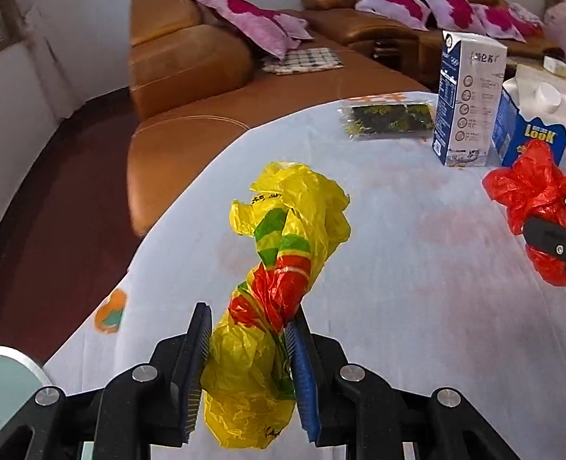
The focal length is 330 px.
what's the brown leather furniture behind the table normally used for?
It's normally used for sitting on.
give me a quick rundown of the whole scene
A black gripper is at a crumpled yellow, red and green wrapper over a white table. A dark flat packet, some blue and white cartons and a crumpled red wrapper are further back and to the right. Behind the table there's a brown sofa with patterned pink and white fabric on it.
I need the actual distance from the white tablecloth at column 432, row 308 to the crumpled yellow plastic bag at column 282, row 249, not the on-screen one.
137 millimeters
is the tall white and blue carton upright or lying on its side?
The tall white and blue carton is standing upright.
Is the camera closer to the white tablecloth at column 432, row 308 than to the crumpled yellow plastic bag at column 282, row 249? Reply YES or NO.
NO
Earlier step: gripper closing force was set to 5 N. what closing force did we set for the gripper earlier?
5 N
